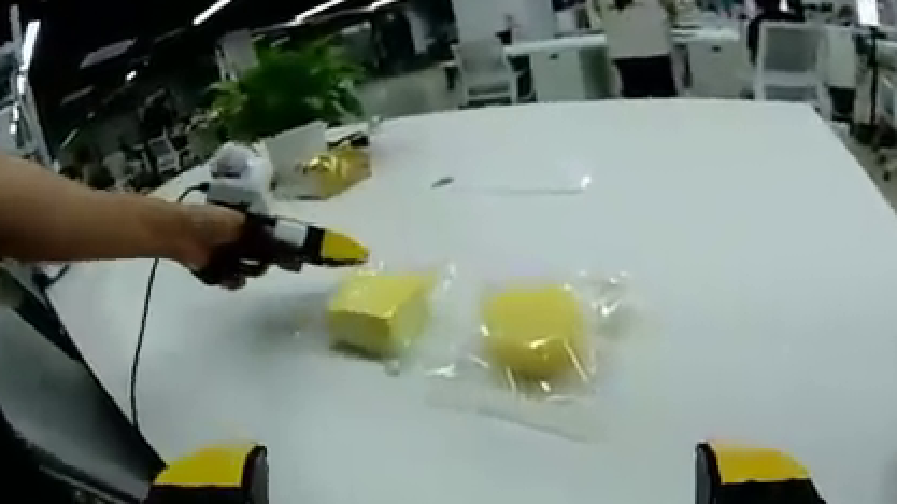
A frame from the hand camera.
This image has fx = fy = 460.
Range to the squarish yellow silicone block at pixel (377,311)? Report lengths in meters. The distance between the camera and the squarish yellow silicone block at pixel (377,311) comes out to 0.385 metres.
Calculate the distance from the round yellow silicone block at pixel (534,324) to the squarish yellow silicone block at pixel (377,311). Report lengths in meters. The segment joining the round yellow silicone block at pixel (534,324) and the squarish yellow silicone block at pixel (377,311) has a length of 0.139 metres.
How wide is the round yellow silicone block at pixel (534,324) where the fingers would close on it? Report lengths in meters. The breadth of the round yellow silicone block at pixel (534,324) is about 0.075 metres.
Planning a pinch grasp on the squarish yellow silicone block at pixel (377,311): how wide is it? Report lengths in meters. A gripper closing on the squarish yellow silicone block at pixel (377,311) needs an opening of about 0.091 metres.
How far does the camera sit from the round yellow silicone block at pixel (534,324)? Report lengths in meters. From the lens, the round yellow silicone block at pixel (534,324) is about 0.331 metres away.
